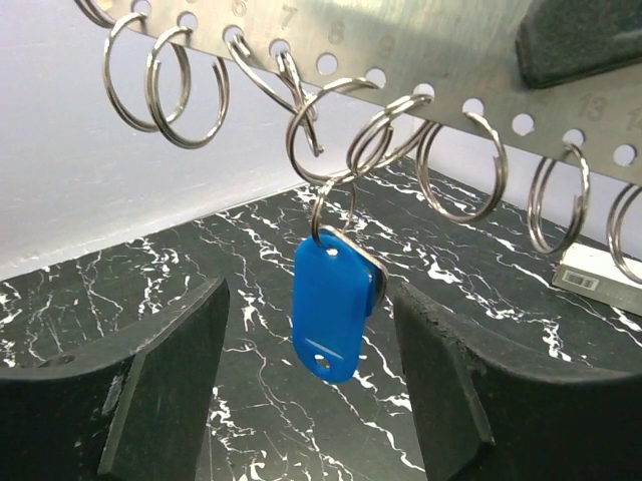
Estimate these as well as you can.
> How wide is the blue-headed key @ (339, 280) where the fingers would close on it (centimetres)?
2.1 centimetres
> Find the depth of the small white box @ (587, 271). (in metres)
0.429 metres
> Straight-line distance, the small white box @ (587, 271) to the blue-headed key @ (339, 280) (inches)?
17.4 inches
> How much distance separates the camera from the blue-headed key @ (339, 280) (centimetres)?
9.9 centimetres
